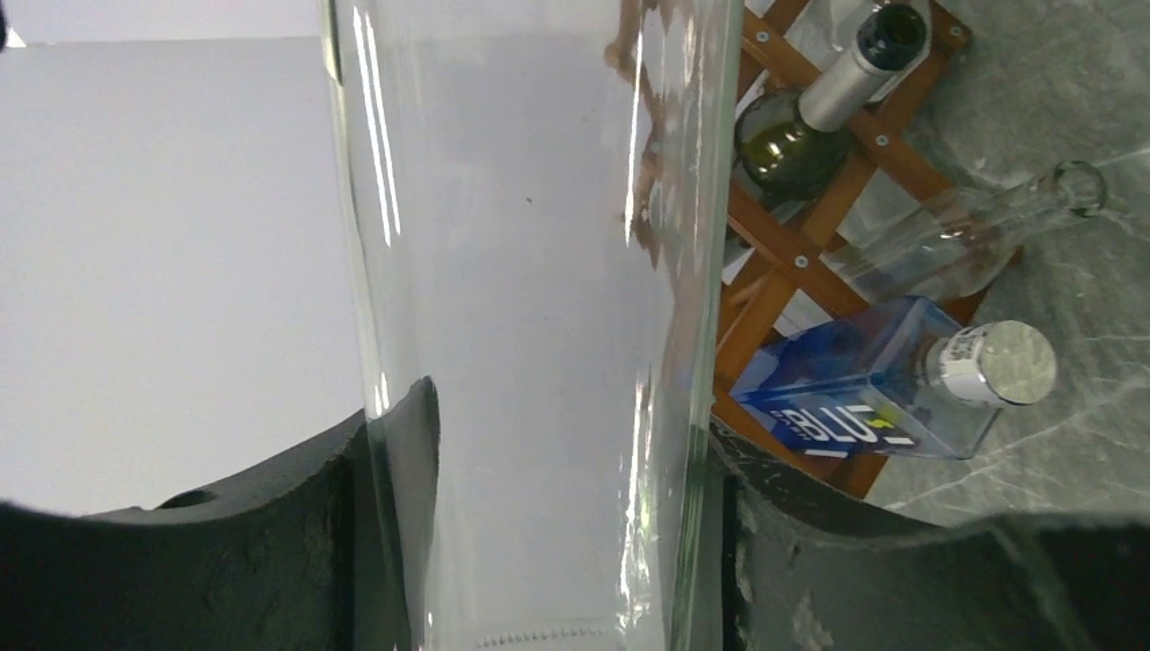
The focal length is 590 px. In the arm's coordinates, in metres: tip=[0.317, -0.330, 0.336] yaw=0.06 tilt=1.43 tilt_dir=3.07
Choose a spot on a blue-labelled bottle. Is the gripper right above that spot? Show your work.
Blue-labelled bottle: at (888, 383)
Where the gripper would land: right of the image
Gap right in the image ≈ -0.057 m
Gap up in the image ≈ -0.080 m
Image right, in the arm's axes = (cos(yaw), sin(yaw)) = (cos(0.06), sin(0.06)) = (0.998, 0.060)
Image up, in the arm's axes = (-sin(yaw), cos(yaw)) = (-0.060, 0.998)
Move = gap right × image right + gap up × image up = -0.057 × (0.998, 0.060) + (-0.080) × (-0.060, 0.998) = (-0.052, -0.083) m
Target = tip + move = (0.317, -0.330) + (-0.052, -0.083) = (0.265, -0.413) m
Distance to move = √((-0.052)² + (-0.083)²) = 0.098 m
Lined up (within 0.02 m)? 0.098 ≥ 0.02, so no
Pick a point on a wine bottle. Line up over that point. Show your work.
Wine bottle: at (940, 254)
Where the gripper would land: right of the image
Gap right in the image ≈ -0.150 m
Gap up in the image ≈ -0.083 m
Image right, in the arm's axes = (cos(yaw), sin(yaw)) = (cos(0.06), sin(0.06)) = (0.998, 0.060)
Image up, in the arm's axes = (-sin(yaw), cos(yaw)) = (-0.060, 0.998)
Move = gap right × image right + gap up × image up = -0.150 × (0.998, 0.060) + (-0.083) × (-0.060, 0.998) = (-0.145, -0.092) m
Target = tip + move = (0.317, -0.330) + (-0.145, -0.092) = (0.172, -0.422) m
Distance to move = √((-0.145)² + (-0.092)²) = 0.172 m
Lined up before moving (within 0.02 m)? 0.172 ≥ 0.02, so no
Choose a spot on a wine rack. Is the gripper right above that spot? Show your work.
Wine rack: at (784, 270)
Where the gripper would land: right of the image
Gap right in the image ≈ -0.174 m
Gap up in the image ≈ -0.107 m
Image right, in the arm's axes = (cos(yaw), sin(yaw)) = (cos(0.06), sin(0.06)) = (0.998, 0.060)
Image up, in the arm's axes = (-sin(yaw), cos(yaw)) = (-0.060, 0.998)
Move = gap right × image right + gap up × image up = -0.174 × (0.998, 0.060) + (-0.107) × (-0.060, 0.998) = (-0.167, -0.117) m
Target = tip + move = (0.317, -0.330) + (-0.167, -0.117) = (0.150, -0.447) m
Distance to move = √((-0.167)² + (-0.117)²) = 0.204 m
Lined up (within 0.02 m)? 0.204 ≥ 0.02, so no
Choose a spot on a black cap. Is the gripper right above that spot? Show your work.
Black cap: at (893, 33)
Where the gripper would land: right of the image
Gap right in the image ≈ -0.167 m
Gap up in the image ≈ 0.033 m
Image right, in the arm's axes = (cos(yaw), sin(yaw)) = (cos(0.06), sin(0.06)) = (0.998, 0.060)
Image up, in the arm's axes = (-sin(yaw), cos(yaw)) = (-0.060, 0.998)
Move = gap right × image right + gap up × image up = -0.167 × (0.998, 0.060) + 0.033 × (-0.060, 0.998) = (-0.169, 0.023) m
Target = tip + move = (0.317, -0.330) + (-0.169, 0.023) = (0.148, -0.307) m
Distance to move = √((-0.169)² + 0.023²) = 0.171 m
Lined up (within 0.02 m)? 0.171 ≥ 0.02, so no
